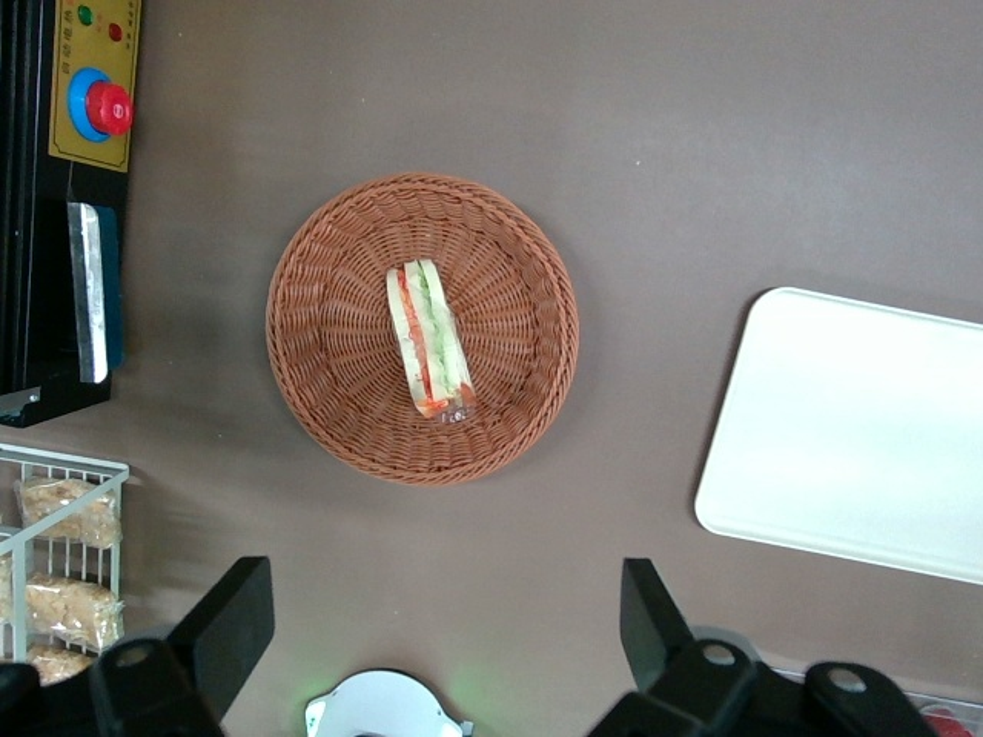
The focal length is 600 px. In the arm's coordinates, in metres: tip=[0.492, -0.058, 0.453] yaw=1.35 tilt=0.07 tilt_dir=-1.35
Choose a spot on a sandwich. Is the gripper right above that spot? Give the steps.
Sandwich: at (432, 352)
Where the gripper would land: (507, 343)
Gap right in the picture ≈ -0.061 m
Gap up in the picture ≈ 0.005 m
Picture right, in the arm's axes = (cos(yaw), sin(yaw)) = (cos(1.35), sin(1.35)) = (0.219, 0.976)
Picture up, in the arm's axes = (-sin(yaw), cos(yaw)) = (-0.976, 0.219)
Move = gap right · picture right + gap up · picture up = -0.061 · (0.219, 0.976) + 0.005 · (-0.976, 0.219) = (-0.018, -0.058) m
Goal = tip + move = (0.492, -0.058) + (-0.018, -0.058) = (0.474, -0.116) m
Length of the move = √((-0.018)² + (-0.058)²) = 0.061 m
Lined up (within 0.02 m)? 0.061 ≥ 0.02, so no
